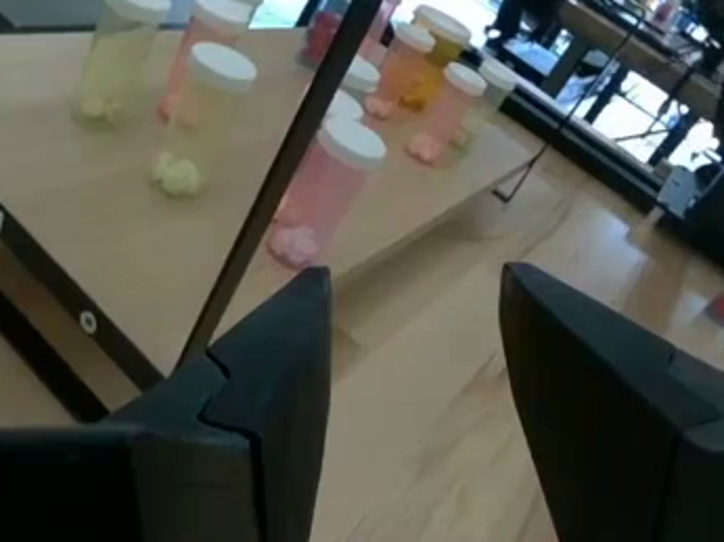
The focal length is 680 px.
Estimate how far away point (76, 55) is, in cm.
34.2
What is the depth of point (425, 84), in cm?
47.4
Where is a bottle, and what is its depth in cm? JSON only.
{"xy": [134, 5], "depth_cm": 28.1}
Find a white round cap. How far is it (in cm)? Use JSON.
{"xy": [350, 139], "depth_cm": 26.4}
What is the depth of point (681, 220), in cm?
67.9
